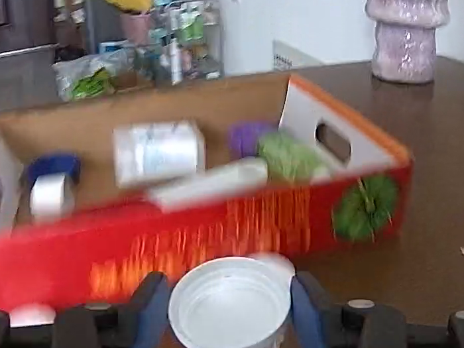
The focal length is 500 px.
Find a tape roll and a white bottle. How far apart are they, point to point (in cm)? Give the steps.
Tape roll: pixel (51, 192), depth ≈ 36.7 cm
White bottle: pixel (159, 152), depth ≈ 43.9 cm
Difference across the image ≈ 8.2 cm
Depth difference = 43.9 − 36.7 = 7.2 cm
Distance = √(difference across the image² + depth difference²) = √(8.2² + 7.2²) = 10.9 cm
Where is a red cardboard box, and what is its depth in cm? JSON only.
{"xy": [209, 244], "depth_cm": 31.3}
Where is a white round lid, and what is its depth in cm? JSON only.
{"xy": [232, 311], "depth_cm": 14.5}
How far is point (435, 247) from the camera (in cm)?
35.8
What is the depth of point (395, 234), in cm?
37.0
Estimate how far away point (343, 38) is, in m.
1.31
